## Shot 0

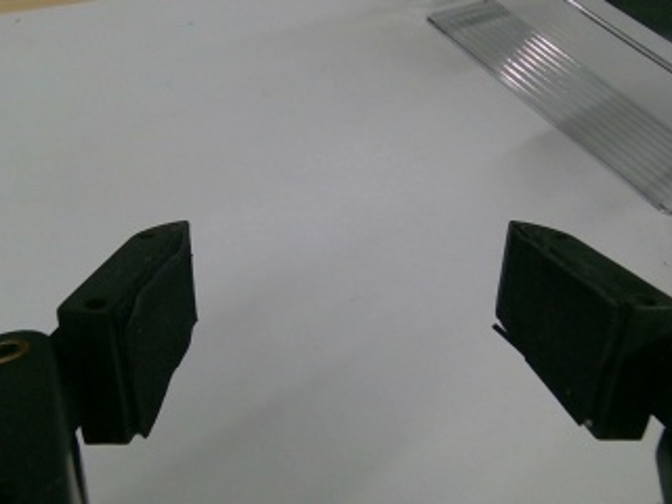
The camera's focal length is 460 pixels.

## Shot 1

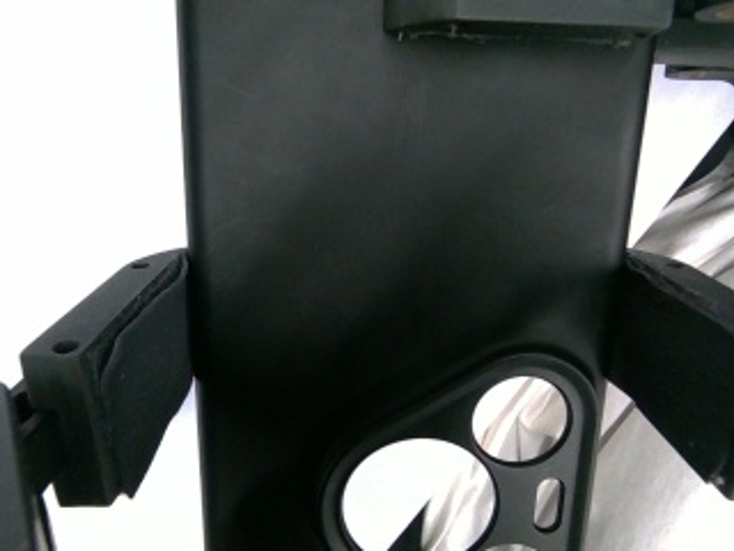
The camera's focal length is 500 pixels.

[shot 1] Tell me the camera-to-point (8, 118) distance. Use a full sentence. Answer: Measured from the camera, point (8, 118) is 0.133 m away.
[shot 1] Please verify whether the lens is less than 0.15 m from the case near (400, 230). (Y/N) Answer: Y.
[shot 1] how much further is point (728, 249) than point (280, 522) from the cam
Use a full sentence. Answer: Measured from the camera, point (728, 249) sits behind point (280, 522) by 0.212 m.
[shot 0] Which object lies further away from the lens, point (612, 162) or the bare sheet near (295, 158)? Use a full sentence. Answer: Of point (612, 162) and the bare sheet near (295, 158), the camera is farther from point (612, 162).
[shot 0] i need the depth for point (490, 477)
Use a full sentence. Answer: The range from the camera to point (490, 477) is 0.193 m.
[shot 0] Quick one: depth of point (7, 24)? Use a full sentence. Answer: Looking through the camera, point (7, 24) is about 0.293 m away.
